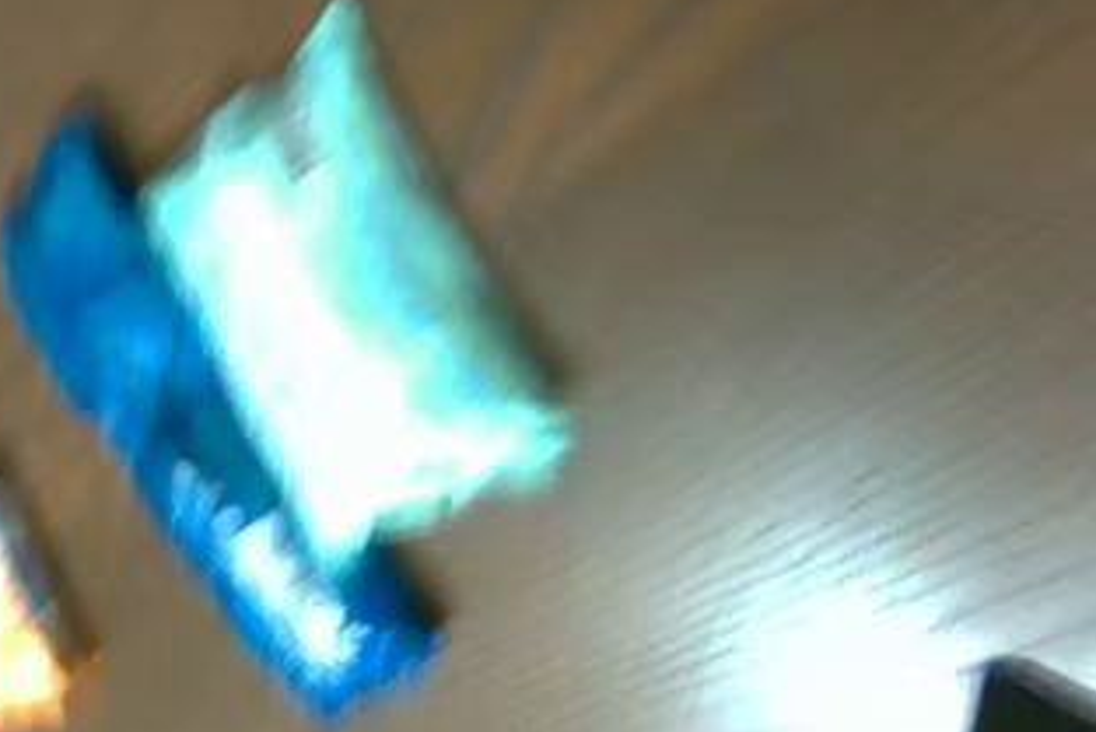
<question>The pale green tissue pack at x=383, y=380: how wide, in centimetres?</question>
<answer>Looks like 7.4 cm.</answer>
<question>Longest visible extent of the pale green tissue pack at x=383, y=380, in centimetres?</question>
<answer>12.9 cm end to end.</answer>
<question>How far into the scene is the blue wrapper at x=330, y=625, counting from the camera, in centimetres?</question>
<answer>About 32.4 cm.</answer>
